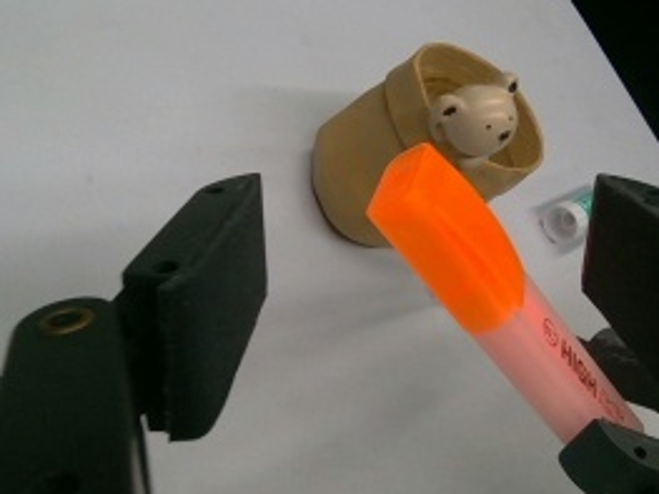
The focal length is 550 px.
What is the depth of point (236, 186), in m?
0.098
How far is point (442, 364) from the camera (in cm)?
25.4
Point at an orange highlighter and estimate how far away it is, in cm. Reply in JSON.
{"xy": [429, 214], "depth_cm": 11.4}
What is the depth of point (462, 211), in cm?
12.1
